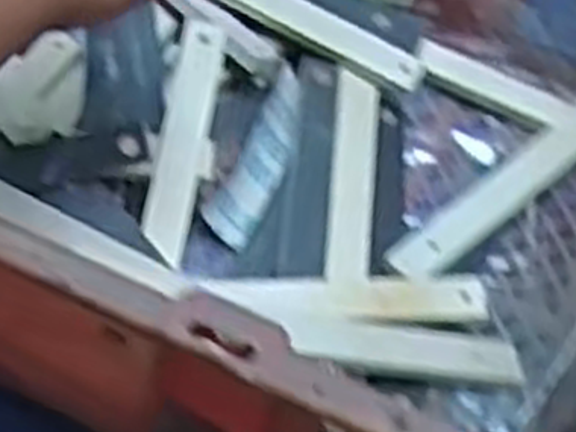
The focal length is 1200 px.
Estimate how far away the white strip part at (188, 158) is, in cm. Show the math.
Endpoints: (208, 23), (162, 257)
True size: about 11.3 cm
Size in pixels = sqrt((208 - 162)^2 + (257 - 23)^2) = 238 px
Distance = focal length * true size / size in pixels = 1200 * 11.3 / 238 = 57.0 cm
